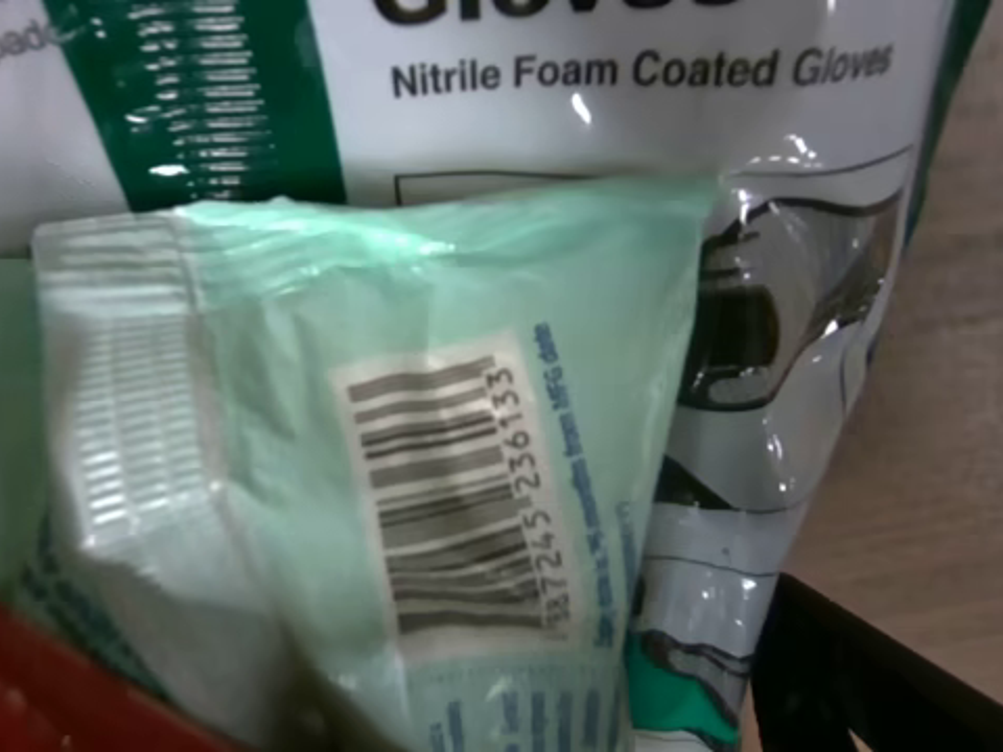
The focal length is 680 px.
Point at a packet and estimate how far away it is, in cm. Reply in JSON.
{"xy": [360, 387], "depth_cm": 5.2}
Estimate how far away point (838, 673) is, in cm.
7.4
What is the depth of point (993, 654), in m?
0.14
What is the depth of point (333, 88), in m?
0.05
